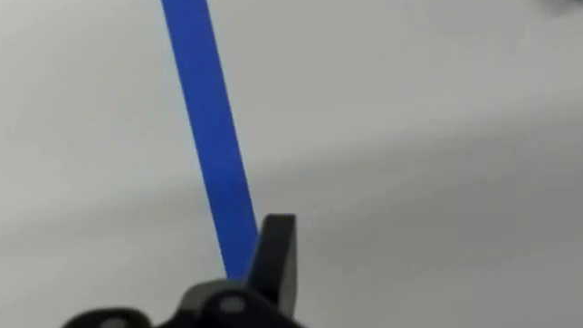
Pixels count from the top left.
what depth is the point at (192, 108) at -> 379 millimetres, roughly.
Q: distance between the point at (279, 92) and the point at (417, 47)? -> About 84 millimetres.
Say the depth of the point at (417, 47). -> I'd say 377 millimetres.
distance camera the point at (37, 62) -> 369 millimetres, roughly.
